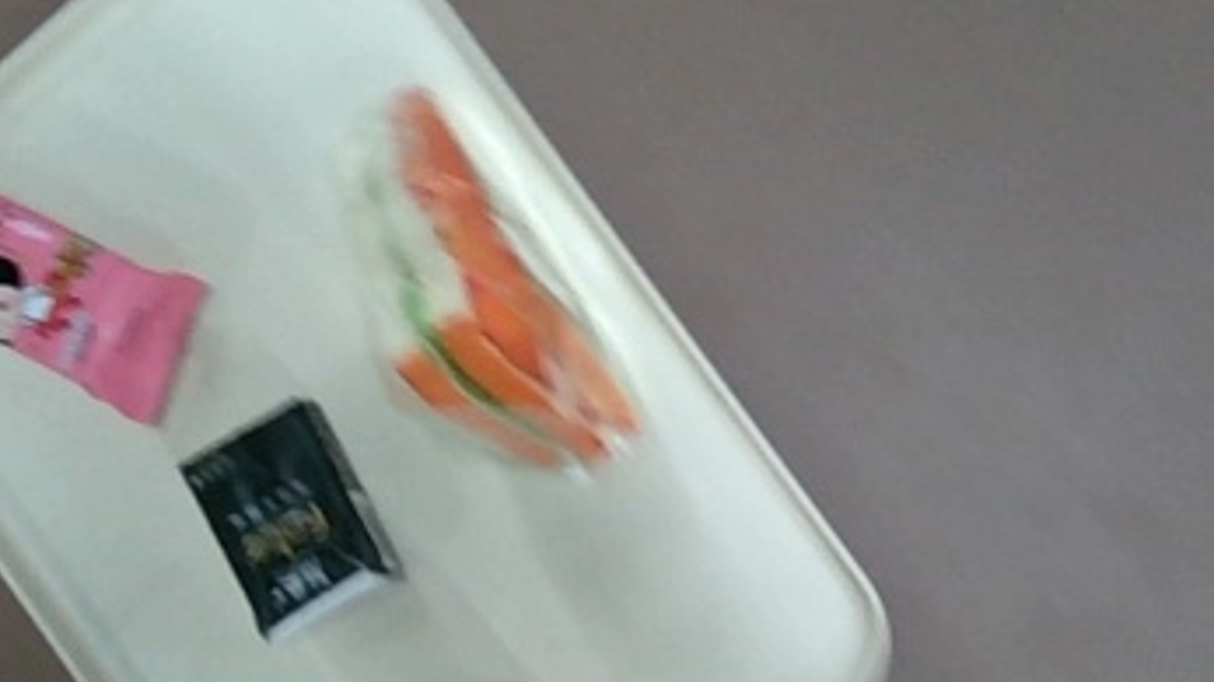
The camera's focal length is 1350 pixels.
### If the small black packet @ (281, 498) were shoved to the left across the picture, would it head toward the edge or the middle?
The edge.

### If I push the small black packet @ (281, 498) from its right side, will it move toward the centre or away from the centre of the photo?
Away from the centre.

